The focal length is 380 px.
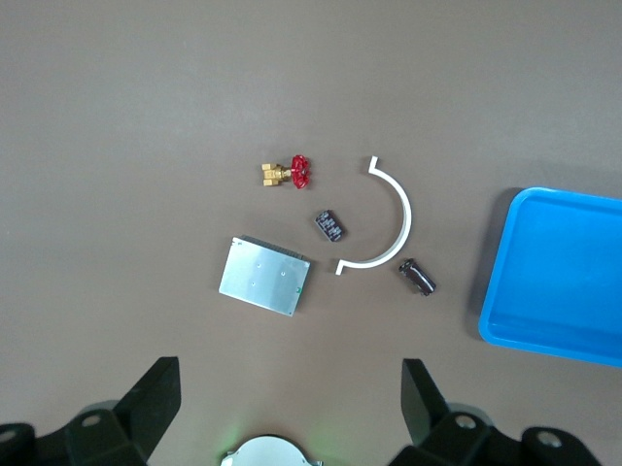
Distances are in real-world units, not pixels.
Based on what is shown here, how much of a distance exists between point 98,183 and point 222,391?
434 mm

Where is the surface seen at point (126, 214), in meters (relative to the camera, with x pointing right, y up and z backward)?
(-0.323, 0.040, -0.647)

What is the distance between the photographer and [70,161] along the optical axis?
2.086ft

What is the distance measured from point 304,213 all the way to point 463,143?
0.274 metres

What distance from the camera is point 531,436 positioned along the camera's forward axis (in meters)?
0.097

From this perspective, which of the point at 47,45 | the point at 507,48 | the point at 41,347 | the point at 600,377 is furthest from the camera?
the point at 41,347

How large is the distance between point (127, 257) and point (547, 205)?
0.710 meters

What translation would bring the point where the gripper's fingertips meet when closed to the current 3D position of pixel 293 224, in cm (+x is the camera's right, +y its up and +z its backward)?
(-2.5, 8.3, -46.8)

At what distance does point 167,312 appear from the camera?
0.678m

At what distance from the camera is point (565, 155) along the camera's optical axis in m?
0.582

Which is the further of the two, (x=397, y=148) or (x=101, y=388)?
(x=101, y=388)

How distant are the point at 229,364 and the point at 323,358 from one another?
0.172 metres

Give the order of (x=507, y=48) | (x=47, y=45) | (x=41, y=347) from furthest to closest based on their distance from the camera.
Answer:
(x=41, y=347) > (x=47, y=45) > (x=507, y=48)

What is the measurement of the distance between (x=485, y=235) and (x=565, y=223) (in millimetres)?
125

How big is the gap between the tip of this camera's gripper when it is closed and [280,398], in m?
0.585

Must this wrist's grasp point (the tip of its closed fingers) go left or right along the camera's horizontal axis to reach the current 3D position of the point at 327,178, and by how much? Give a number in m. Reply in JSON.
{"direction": "right", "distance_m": 0.031}

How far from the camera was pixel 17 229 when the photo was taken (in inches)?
26.20

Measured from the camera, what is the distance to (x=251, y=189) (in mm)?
625

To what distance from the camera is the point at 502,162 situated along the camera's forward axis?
590 millimetres

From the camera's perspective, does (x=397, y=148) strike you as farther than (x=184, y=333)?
No

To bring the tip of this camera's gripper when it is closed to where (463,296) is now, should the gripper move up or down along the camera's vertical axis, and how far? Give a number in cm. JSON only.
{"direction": "down", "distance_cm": 3.9}

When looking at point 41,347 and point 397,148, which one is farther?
point 41,347

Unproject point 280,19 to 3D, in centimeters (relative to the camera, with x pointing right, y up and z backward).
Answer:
(-5.2, 33.2, -57.1)

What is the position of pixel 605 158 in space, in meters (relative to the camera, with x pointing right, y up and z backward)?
(0.453, 0.122, -0.579)

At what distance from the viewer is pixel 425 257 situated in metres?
0.628

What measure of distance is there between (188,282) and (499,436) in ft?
2.040

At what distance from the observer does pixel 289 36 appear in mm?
575
